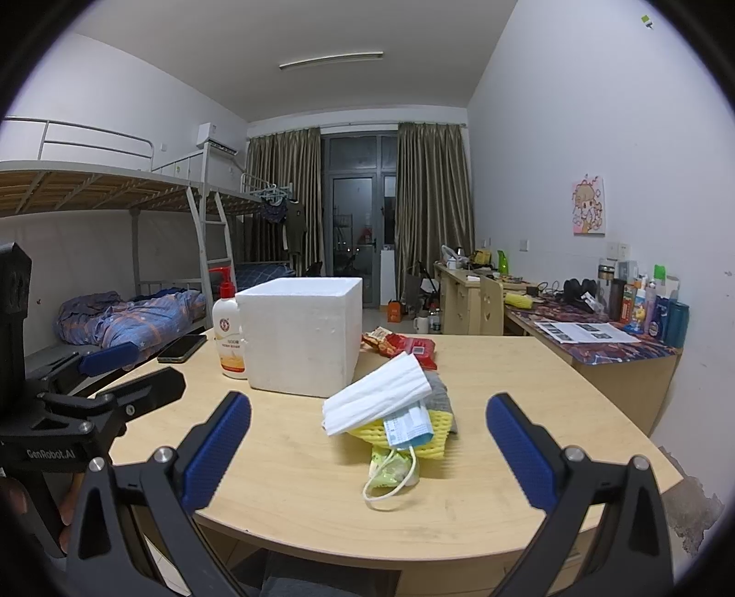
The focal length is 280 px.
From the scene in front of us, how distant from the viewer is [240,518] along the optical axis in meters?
0.187

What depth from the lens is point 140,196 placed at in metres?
1.557

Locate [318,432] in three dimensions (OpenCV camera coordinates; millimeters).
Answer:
(-64, 152, 333)

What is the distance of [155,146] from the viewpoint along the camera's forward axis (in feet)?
6.306

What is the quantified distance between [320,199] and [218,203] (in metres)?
1.983

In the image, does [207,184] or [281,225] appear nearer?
[207,184]

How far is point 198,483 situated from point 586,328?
1.013m

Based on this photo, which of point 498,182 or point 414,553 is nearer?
point 414,553

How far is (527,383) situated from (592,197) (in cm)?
125.1

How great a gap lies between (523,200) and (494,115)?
1.174 metres

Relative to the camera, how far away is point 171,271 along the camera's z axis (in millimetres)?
2521

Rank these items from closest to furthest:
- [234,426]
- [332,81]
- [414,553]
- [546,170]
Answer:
[234,426]
[414,553]
[546,170]
[332,81]

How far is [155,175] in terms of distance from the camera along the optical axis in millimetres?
1240

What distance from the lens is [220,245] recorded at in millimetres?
3408

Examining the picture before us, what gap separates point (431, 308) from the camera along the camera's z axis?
315.8 cm

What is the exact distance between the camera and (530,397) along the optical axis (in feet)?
1.284

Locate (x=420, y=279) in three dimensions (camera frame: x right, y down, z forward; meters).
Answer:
(0.613, -0.392, 3.302)

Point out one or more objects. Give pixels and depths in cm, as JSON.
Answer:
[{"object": "white foam box", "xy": [301, 338], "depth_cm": 39.5}, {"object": "wooden table", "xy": [294, 478], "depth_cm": 25.1}, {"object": "blue mask packet", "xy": [409, 427], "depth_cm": 25.5}, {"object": "green packet", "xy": [391, 469], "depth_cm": 23.8}, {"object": "phone", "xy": [183, 348], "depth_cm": 55.0}, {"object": "cluttered desk", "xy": [597, 340], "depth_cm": 61.1}]
